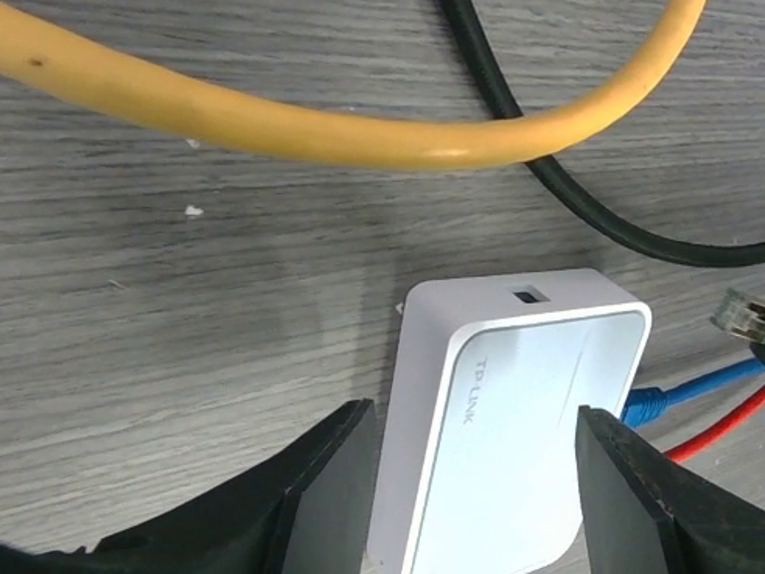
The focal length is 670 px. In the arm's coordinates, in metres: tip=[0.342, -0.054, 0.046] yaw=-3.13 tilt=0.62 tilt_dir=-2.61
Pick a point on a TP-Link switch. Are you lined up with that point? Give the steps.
TP-Link switch: at (518, 375)
Going straight down, the gripper lands at: (442, 382)
Error right in the picture ≈ 0.022 m
Error up in the picture ≈ -0.006 m
Picture right, in the arm's axes = (cos(yaw), sin(yaw)) = (cos(-3.13), sin(-3.13)) = (-1.000, -0.012)
Picture up, in the arm's axes = (-sin(yaw), cos(yaw)) = (0.012, -1.000)
Move = error right × picture right + error up × picture up = 0.022 × (-1.000, -0.012) + (-0.006) × (0.012, -1.000) = (-0.022, 0.006) m
New position = tip + move = (0.342, -0.054) + (-0.022, 0.006) = (0.320, -0.048) m
Length of the move = √((-0.022)² + 0.006²) = 0.023 m
Lined up (within 0.02 m)? 0.023 ≥ 0.02, so no
